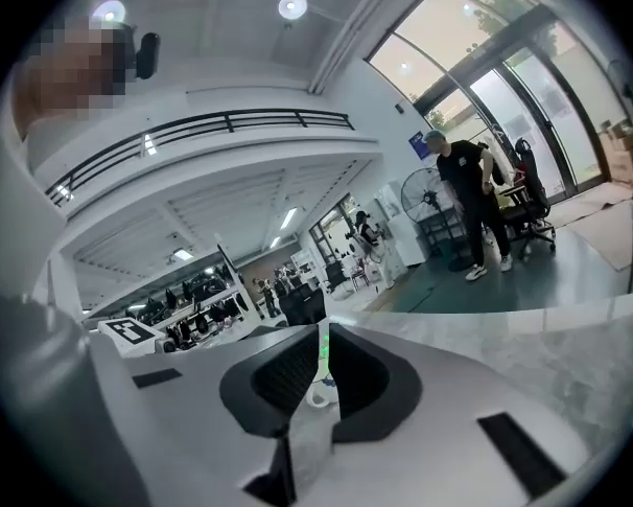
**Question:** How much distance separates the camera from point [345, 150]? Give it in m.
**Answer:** I'd say 2.317m.

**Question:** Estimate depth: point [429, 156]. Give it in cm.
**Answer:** Estimated at 211.2cm.

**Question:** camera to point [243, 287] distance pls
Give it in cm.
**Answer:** 142.5cm from the camera.

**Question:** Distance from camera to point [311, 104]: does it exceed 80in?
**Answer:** yep

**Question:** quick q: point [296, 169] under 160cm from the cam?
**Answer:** nope

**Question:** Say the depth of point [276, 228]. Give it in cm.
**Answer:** 434.3cm.

